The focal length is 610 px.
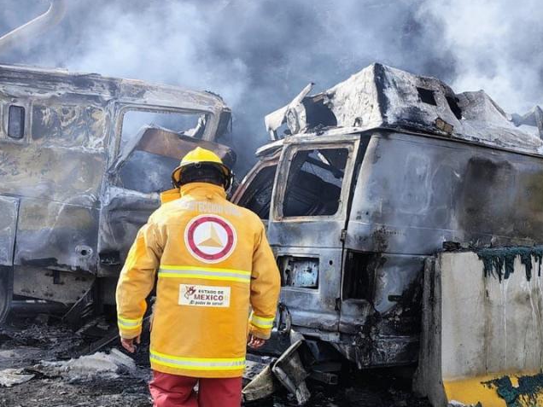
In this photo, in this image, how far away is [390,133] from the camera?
4095mm

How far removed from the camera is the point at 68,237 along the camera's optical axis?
5908 mm

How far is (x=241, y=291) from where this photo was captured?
8.97 feet

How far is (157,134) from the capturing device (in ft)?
20.5

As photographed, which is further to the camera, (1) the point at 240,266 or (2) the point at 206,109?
(2) the point at 206,109

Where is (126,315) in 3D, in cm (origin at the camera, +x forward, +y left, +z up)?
(274, 64, -50)

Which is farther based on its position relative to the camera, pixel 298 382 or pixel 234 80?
pixel 234 80

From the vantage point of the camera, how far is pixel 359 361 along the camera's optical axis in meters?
3.87

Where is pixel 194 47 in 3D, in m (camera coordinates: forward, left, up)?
(18.39, 2.24, 4.59)

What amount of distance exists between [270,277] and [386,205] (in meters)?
1.40

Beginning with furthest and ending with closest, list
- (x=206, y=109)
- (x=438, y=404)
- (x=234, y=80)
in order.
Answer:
(x=234, y=80) > (x=206, y=109) > (x=438, y=404)

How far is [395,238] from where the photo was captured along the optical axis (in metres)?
4.00

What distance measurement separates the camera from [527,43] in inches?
691

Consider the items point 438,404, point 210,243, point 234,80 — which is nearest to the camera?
point 210,243

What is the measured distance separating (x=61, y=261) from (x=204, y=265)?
3630mm

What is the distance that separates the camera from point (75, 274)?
20.1ft

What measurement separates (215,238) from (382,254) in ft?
5.12

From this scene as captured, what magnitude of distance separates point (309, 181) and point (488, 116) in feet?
5.11

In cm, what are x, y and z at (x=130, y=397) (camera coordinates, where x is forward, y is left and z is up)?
(415, 94, -130)

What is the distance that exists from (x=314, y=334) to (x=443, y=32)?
1592 centimetres

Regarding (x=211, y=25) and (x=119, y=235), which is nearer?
(x=119, y=235)

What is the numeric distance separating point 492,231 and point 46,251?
403 cm

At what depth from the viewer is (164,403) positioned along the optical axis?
264 cm
